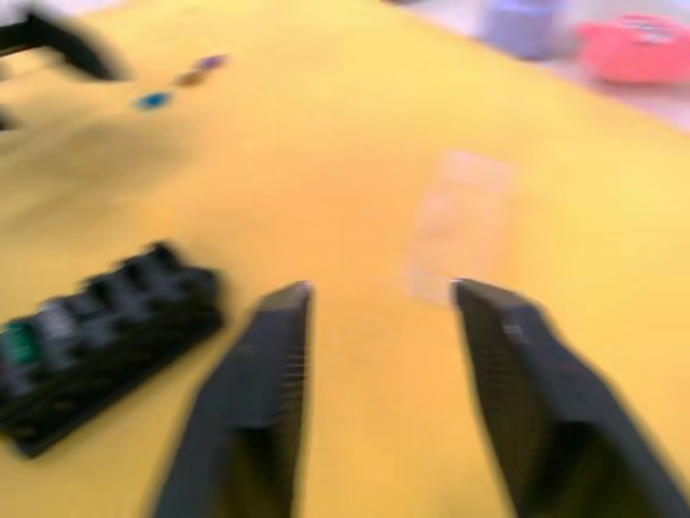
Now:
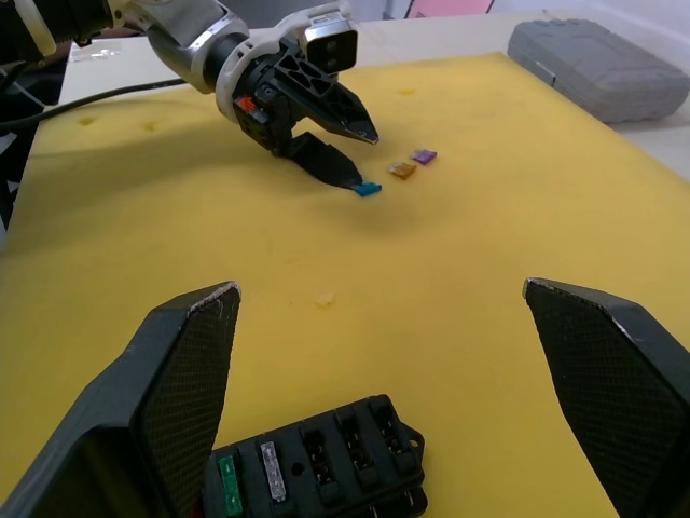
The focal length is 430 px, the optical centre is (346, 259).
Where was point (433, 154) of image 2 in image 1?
[222, 58]
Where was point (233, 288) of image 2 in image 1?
on the gripper
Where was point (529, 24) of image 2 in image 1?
out of view
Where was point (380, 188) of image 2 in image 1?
[167, 98]
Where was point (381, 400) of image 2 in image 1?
[160, 244]
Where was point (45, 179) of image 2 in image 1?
out of view
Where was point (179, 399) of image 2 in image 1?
on the gripper
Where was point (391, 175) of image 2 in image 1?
[179, 85]
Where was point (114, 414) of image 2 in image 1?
on the gripper
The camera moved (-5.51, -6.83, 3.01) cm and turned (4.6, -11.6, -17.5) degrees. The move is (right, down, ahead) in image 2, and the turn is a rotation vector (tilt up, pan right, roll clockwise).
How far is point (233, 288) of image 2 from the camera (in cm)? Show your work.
Same point in image 1: it moves with the camera, so can't triangulate
Depth ~ 10.0 cm
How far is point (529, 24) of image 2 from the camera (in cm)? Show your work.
Same point in image 1: out of view, so can't triangulate
Depth ~ 55.6 cm
